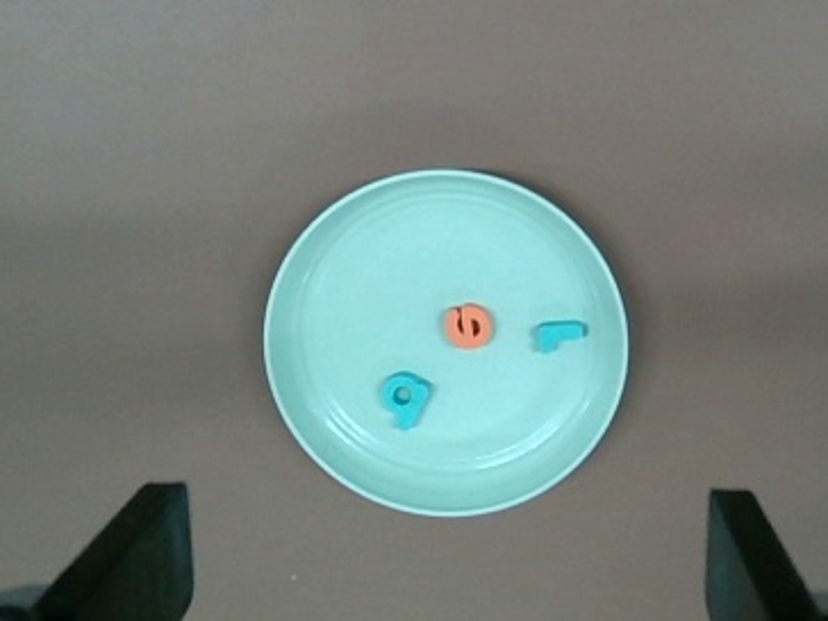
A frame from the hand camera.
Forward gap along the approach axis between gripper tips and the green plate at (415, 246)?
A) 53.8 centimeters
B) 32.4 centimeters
B
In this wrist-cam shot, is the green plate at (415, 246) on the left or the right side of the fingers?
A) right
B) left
B
